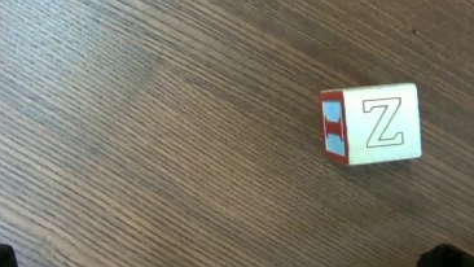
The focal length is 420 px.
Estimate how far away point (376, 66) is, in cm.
19.5
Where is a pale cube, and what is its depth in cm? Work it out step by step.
Location: (371, 113)
Edges: (324, 128), (418, 120)
Apparent span = sqrt((418 - 324)^2 + (128 - 120)^2) = 94 px
Actual span: about 3.7 cm
Distance from the camera = focal length * actual span / apparent span = 420 * 3.7 / 94 = 16.5 cm
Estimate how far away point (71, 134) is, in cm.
18.3
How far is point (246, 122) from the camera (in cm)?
19.0
